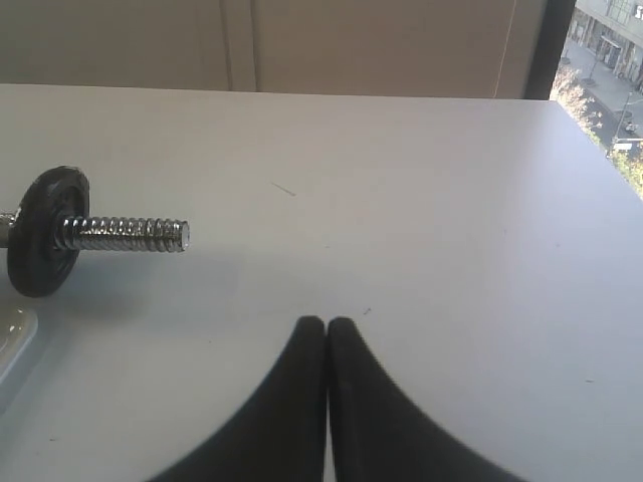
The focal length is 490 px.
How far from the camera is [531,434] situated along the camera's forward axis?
25.9 cm

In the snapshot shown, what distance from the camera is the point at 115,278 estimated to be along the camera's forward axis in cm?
35.0

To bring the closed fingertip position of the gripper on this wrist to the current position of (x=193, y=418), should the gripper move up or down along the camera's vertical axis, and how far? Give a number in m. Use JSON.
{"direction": "down", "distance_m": 0.070}

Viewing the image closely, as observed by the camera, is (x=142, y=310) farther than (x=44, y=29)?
No

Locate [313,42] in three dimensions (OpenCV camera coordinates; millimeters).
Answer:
(-12, -308, 861)

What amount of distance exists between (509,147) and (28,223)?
454 mm

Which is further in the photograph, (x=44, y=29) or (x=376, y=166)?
(x=44, y=29)

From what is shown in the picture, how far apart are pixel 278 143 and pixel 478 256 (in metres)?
0.25

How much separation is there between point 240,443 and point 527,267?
1.124 feet

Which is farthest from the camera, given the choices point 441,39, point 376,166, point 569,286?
point 441,39

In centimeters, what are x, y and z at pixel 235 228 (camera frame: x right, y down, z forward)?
(-6.9, 0.6, 40.2)

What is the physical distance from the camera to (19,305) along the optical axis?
0.32 m

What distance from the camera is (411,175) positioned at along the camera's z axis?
48.0 cm

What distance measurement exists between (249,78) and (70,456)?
76.0 centimetres

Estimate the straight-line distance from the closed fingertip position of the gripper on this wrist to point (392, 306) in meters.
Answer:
0.22

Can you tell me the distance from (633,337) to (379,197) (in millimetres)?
217

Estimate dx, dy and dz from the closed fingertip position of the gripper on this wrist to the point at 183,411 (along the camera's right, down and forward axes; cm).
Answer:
(-7.4, 6.8, 14.5)

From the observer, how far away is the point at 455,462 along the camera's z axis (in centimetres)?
6.1

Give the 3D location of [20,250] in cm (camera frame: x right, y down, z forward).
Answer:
(-17.1, 1.7, 28.5)

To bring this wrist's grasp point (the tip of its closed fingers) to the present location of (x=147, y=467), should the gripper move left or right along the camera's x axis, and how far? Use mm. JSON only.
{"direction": "left", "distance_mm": 85}

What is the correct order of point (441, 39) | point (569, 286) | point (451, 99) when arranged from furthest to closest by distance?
point (441, 39), point (451, 99), point (569, 286)

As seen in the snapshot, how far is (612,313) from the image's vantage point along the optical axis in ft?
1.09

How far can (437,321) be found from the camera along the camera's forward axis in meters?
0.32

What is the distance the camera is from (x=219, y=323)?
0.32 meters

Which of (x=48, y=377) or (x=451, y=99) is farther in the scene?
(x=451, y=99)

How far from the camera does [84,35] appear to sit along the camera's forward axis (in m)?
0.87

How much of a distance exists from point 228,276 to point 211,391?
3.74 inches
